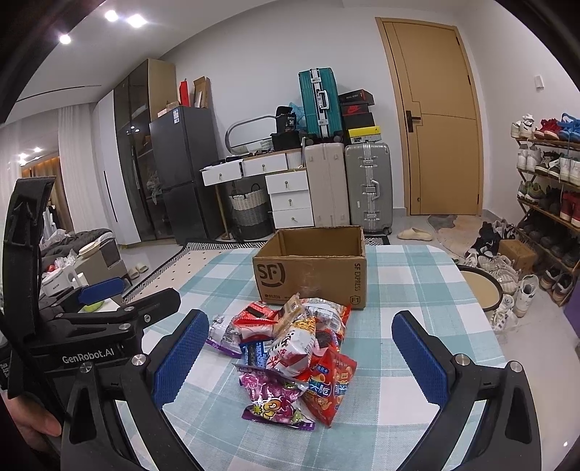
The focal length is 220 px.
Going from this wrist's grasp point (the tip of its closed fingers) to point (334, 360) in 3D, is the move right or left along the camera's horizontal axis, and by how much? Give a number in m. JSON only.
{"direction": "right", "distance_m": 0.049}

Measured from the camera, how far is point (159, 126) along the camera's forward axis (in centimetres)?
198.0

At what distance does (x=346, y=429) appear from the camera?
0.227 meters

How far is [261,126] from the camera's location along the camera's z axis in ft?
7.343

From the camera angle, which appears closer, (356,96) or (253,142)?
(356,96)

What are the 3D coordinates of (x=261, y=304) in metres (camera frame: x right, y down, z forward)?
(-0.092, 0.130, 0.517)

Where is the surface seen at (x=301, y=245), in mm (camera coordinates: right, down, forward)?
(3, -12, 608)

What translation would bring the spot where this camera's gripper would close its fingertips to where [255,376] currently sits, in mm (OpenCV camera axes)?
(-63, 140, 141)

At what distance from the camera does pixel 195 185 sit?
2.192 metres

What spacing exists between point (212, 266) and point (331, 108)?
1.806m

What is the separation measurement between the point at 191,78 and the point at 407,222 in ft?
10.909

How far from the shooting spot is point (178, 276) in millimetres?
1797

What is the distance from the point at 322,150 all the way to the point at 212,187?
4.521 ft

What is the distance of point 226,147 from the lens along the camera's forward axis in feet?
7.930

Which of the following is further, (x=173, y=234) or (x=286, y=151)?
(x=173, y=234)

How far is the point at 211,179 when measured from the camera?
2.182m

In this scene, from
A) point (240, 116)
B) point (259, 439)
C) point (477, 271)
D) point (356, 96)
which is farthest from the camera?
point (240, 116)

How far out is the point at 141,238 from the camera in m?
2.905

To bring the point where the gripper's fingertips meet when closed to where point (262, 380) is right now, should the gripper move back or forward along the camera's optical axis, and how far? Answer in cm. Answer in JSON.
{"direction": "forward", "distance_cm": 13.8}

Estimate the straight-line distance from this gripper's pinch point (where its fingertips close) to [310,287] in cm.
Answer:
33.5

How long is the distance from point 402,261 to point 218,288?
0.540 m

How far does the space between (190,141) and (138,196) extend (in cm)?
135.3

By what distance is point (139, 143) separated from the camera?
7.268 ft

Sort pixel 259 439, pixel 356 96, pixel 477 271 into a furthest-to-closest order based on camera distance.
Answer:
pixel 356 96 → pixel 477 271 → pixel 259 439

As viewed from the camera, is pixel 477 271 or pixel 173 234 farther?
pixel 173 234

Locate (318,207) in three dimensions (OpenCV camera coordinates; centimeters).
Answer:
(16.6, -40.3, 205.0)

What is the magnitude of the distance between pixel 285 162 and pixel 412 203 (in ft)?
4.844
